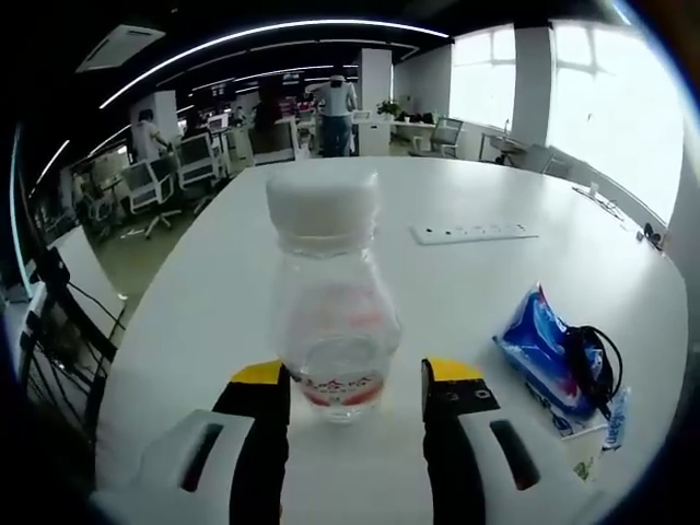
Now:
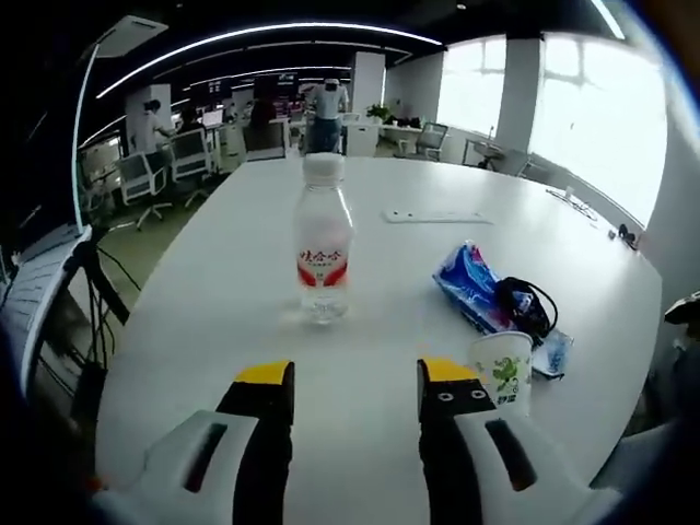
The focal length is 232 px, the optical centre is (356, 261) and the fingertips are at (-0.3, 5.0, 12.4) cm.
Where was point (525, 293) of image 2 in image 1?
[596, 350]
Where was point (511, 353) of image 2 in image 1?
[594, 451]
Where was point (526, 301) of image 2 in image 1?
[598, 361]
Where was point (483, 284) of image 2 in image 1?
[553, 343]
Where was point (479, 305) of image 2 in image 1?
[547, 373]
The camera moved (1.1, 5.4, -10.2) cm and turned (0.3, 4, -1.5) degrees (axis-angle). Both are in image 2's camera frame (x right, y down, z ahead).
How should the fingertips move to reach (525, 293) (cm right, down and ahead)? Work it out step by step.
Match in image 1: (596, 350)
Lens distortion: too large to triangulate
Estimated depth ≈ 24.2 cm
Right of the camera ≈ 22.2 cm
Down from the camera ≈ 4.2 cm
Offset = (right, down, depth) − fingertips = (22.2, 4.2, 24.2) − (-0.3, 5.0, 12.4) = (22.5, -0.8, 11.8) cm
Would the fingertips close on that exact spot? no
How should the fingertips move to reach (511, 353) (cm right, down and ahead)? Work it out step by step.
Match in image 1: (594, 451)
Lens distortion: too large to triangulate
Estimated depth ≈ 15.7 cm
Right of the camera ≈ 13.5 cm
Down from the camera ≈ 8.1 cm
Offset = (right, down, depth) − fingertips = (13.5, 8.1, 15.7) − (-0.3, 5.0, 12.4) = (13.8, 3.1, 3.3) cm
Would the fingertips close on that exact spot? no
